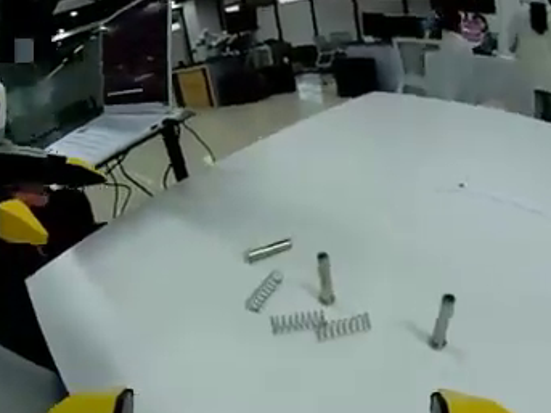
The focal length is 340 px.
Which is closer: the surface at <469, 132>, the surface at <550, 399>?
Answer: surface at <550, 399>
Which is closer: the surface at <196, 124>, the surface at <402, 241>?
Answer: surface at <402, 241>
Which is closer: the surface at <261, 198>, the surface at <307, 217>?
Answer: surface at <307, 217>
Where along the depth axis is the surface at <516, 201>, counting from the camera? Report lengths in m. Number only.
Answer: 0.430
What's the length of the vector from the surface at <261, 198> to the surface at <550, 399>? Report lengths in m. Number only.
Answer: 0.481
